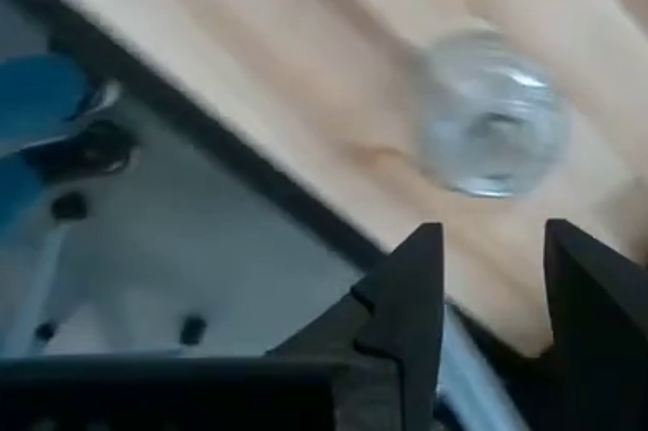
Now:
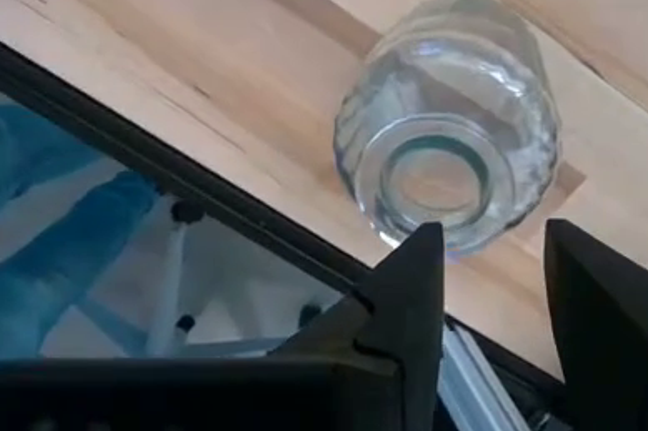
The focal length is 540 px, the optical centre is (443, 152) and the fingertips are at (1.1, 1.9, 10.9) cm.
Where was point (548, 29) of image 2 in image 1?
[535, 60]
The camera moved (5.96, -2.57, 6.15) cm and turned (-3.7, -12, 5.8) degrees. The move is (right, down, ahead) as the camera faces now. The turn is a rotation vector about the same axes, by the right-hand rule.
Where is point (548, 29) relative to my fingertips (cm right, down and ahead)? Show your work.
In image 1: (535, 60)
Lens distortion: small
Corrected for the turn = (535, 60) rotated by (3.7, 12, -5.8) degrees = (647, 1)
Disparity in x = 647 − 548 = 99 px
Pixels from centre = 647 − 443 = 204 px
Depth = (focal length × move right − pixels from centre × move ahead) / disparity = (540 × 5.96 − 204 × 6.15) / 99 = (3218.4 − 1254.6) / 99 = 1963.8 / 99 = 19.8 cm
Right of the camera = (x − centre x) × depth / focal length = (548 − 443) × 19.8 / 540 = 3.9 cm
Down from the camera = (y − centre y) × depth / focal length = (29 − 152) × 19.8 / 540 = -4.5 cm
From the fingertips = (right, down, depth) − fingertips = (3.9, -4.5, 19.8) − (1.1, 1.9, 10.9) = (2.8, -6.4, 8.9) cm
Is that point where the fingertips would close? no
